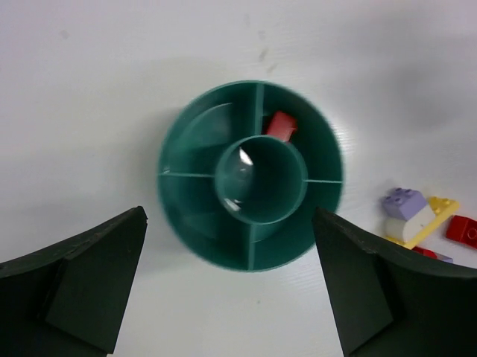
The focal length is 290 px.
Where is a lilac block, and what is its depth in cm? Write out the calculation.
Location: (403, 204)
Opposite edges: (388, 215), (417, 191)
Apparent size = sqrt((417 - 388)**2 + (215 - 191)**2) = 38 px
Actual size ~ 4.2 cm
Depth = focal length * actual size / apparent size = 290 * 4.2 / 38 = 32.1 cm
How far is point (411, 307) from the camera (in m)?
0.065
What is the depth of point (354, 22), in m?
0.327
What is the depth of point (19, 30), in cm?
27.4
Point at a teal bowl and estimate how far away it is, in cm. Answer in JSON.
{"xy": [241, 190], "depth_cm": 29.4}
